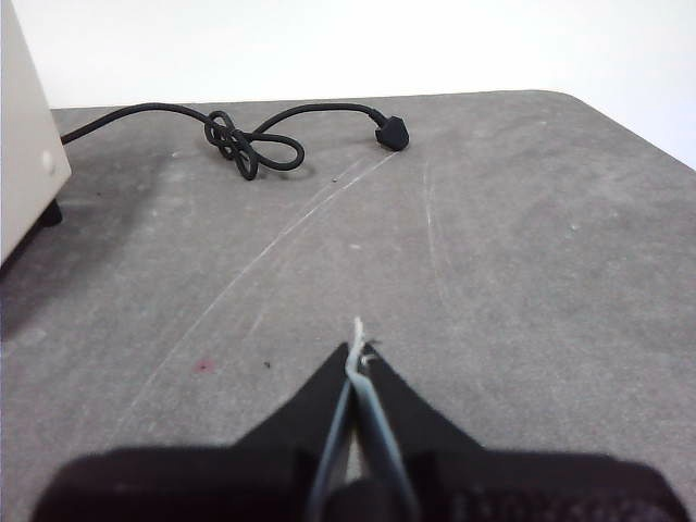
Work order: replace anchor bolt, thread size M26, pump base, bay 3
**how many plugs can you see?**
Just one

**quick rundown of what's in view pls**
A worn, mottled grey tabletop fills most of the view, with a plain white background behind it. A black cord with a loose knot and a plug on its end lies near the back edge, and part of an off-white object with a dark foot shows at the left. The dark gripper is at the bottom of the frame.

**pointing at the spot at (22, 151): required horizontal and vertical move
Don't use digits.**
nine inches to the left, one inch up

**Teleop check — nudging the hand 6 inches forward, would it still be short of the spot at (22, 151)?**
yep

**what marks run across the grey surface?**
Long, pale scratch lines

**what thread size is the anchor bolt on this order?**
The anchor bolt's thread size is M26.

